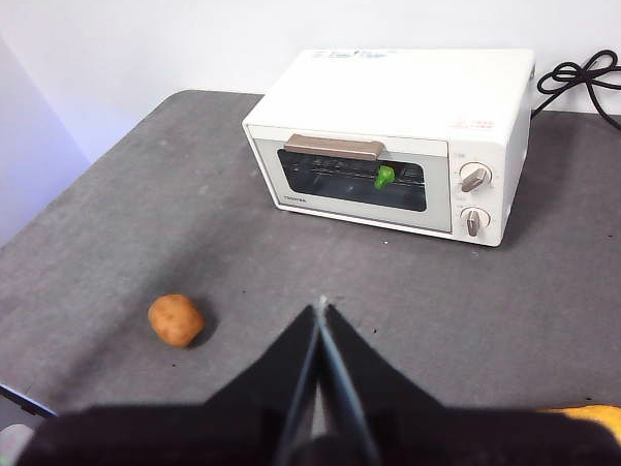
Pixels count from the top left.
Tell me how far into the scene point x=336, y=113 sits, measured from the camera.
62.0 cm.

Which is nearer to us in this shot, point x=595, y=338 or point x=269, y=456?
Point x=269, y=456.

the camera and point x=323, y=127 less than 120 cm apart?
Yes.

